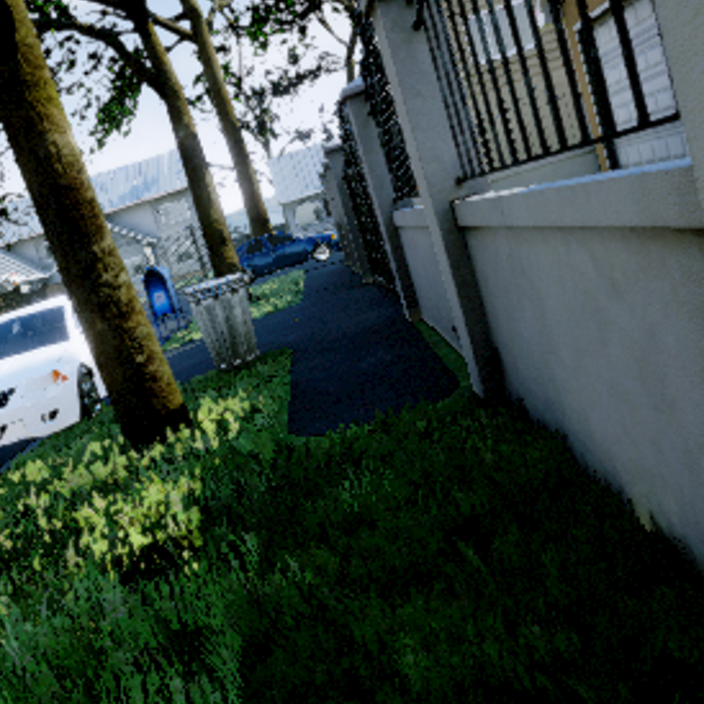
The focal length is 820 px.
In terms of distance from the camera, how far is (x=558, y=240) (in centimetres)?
305

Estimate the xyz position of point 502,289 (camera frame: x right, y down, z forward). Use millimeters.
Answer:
(731, -318, 4261)

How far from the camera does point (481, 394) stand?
16.9 feet

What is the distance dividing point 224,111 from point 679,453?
32564 mm

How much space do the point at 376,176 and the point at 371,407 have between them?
343cm

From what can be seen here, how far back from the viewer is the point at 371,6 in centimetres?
488

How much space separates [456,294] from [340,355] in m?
2.95

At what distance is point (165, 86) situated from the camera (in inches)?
673

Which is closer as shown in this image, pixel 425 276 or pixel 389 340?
pixel 425 276

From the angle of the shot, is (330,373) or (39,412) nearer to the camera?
(330,373)

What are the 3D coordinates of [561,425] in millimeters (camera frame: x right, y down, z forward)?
(924, 331, 3871)

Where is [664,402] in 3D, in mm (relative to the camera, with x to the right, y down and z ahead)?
(882, 144, 2498)

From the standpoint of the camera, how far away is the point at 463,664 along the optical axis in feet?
7.98

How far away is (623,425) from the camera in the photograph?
9.69 feet

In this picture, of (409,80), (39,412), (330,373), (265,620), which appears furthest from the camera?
(39,412)

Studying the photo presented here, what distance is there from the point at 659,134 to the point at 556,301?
10189 millimetres

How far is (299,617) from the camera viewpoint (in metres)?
2.68

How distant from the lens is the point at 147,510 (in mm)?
3977

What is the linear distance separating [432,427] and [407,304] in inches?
150

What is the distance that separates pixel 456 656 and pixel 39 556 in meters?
2.42

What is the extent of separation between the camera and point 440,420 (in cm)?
504

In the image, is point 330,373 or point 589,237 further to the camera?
point 330,373

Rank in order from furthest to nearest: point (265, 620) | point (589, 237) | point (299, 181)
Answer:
point (299, 181), point (265, 620), point (589, 237)
